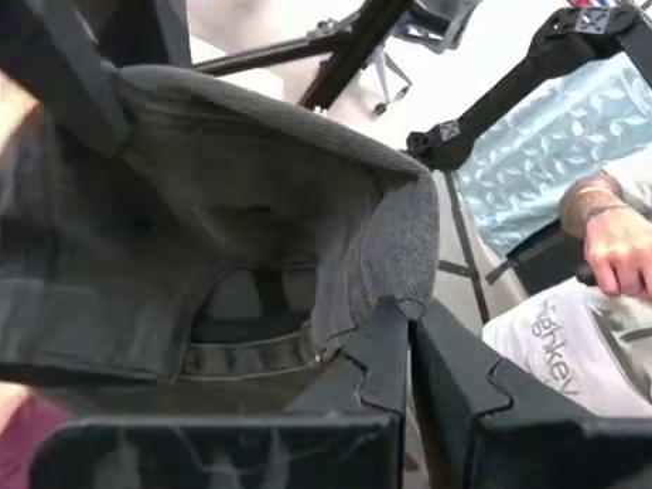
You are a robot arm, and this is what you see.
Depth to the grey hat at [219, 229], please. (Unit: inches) Somewhere near 6.9in.
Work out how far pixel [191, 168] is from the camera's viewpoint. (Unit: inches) About 6.3in from the camera.
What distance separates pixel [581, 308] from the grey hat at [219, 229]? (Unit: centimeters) It comes to 64.5cm.
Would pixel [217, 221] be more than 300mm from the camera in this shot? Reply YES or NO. NO
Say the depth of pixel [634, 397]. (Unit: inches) Looks like 22.8in.
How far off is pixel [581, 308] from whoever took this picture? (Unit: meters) That's 0.652m.
